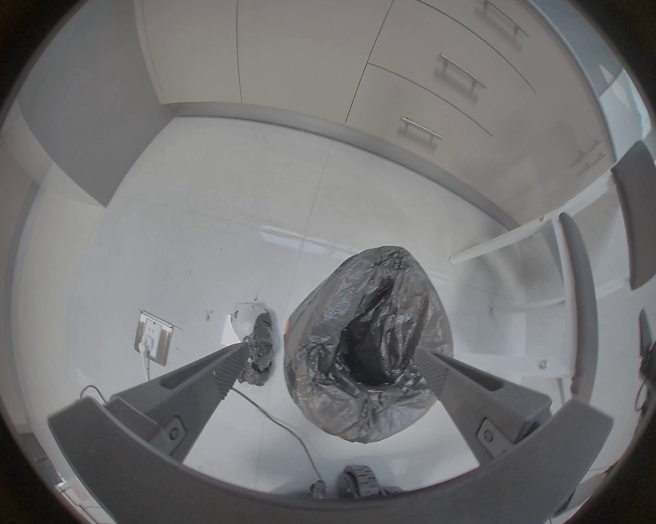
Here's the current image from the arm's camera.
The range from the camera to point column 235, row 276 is 41.9 cm.
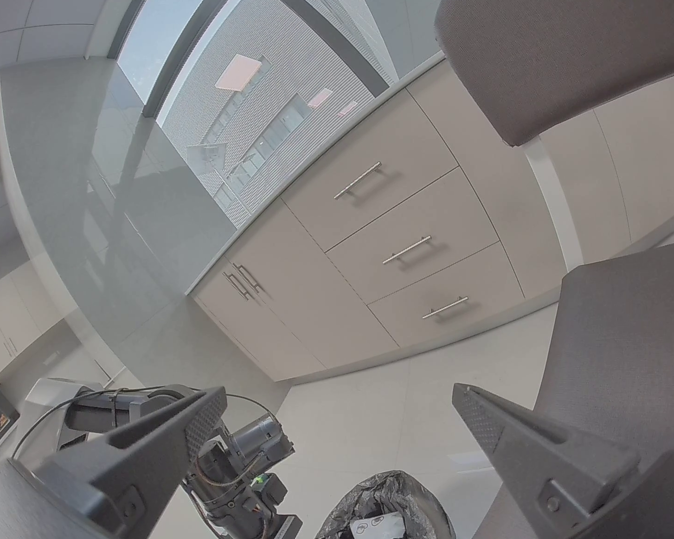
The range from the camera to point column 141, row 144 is 114.4 cm.
